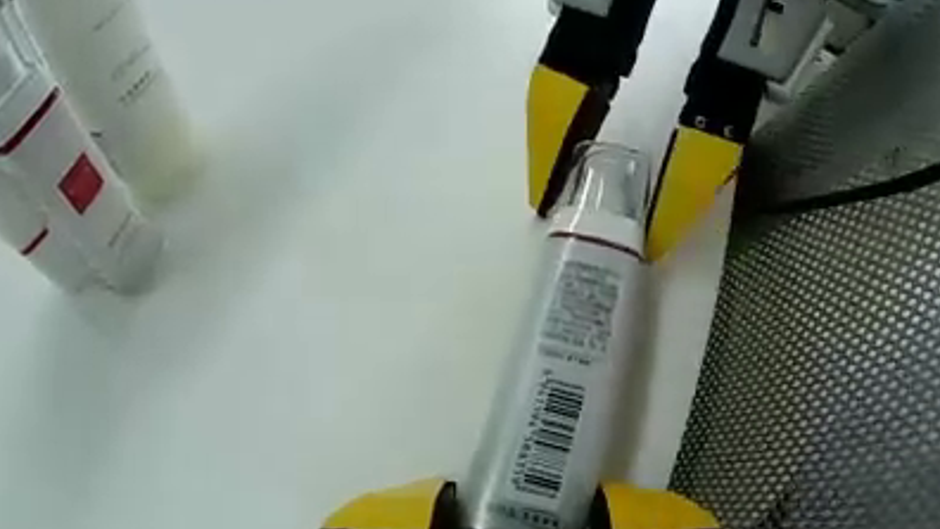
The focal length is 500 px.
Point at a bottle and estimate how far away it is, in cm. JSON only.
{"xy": [542, 454], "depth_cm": 10.4}
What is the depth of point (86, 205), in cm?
11.8
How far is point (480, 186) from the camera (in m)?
0.18
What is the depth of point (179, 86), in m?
0.23
